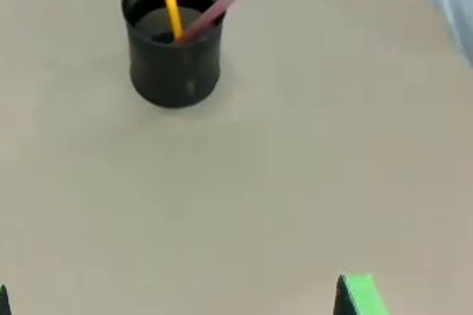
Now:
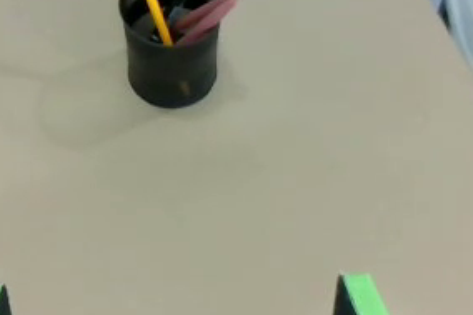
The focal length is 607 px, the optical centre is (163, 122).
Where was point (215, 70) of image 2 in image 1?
[218, 68]
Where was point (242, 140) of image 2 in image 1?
[244, 140]
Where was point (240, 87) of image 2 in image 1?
[242, 86]
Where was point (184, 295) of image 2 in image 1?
[186, 295]
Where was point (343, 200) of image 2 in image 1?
[346, 200]
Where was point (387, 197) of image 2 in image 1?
[389, 197]
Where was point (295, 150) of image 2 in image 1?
[297, 150]
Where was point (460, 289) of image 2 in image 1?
[463, 288]
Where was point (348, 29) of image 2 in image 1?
[351, 28]
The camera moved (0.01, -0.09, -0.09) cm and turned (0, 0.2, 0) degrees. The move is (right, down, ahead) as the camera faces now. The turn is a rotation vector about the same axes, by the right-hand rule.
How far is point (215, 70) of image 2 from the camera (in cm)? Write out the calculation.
In image 1: (218, 68)
Lens distortion: small
Without the rotation = (218, 68) rotated by (0, -0.2, 0) degrees = (216, 68)
Disparity in y = 68 − 70 = -2 px, too small to triangulate
Depth ≈ 53.5 cm
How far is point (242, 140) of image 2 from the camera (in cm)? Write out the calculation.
In image 1: (244, 140)
Lens distortion: small
Without the rotation = (244, 140) rotated by (0, -0.2, 0) degrees = (242, 140)
Disparity in x = 242 − 242 = 0 px, too small to triangulate
Depth ≈ 52.2 cm
